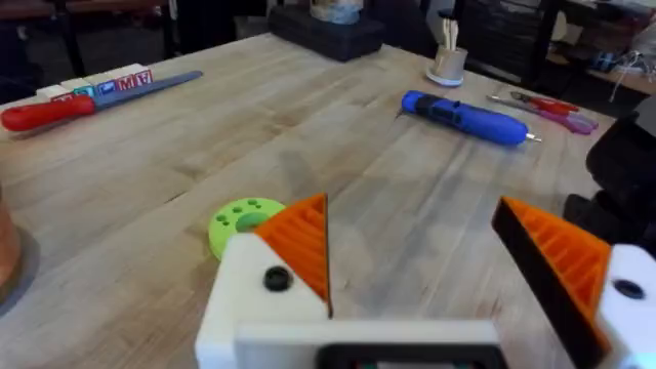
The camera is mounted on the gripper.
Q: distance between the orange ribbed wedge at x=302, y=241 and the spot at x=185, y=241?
Approx. 230 millimeters.
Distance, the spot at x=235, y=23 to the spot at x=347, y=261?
Approx. 2403 millimeters.
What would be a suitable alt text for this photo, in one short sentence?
A gripper with orange ribbed fingers reaches over a wooden table with a few tools and small items on it.
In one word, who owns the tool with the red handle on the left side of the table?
Unknown
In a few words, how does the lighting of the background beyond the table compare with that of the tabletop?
Darker than the tabletop
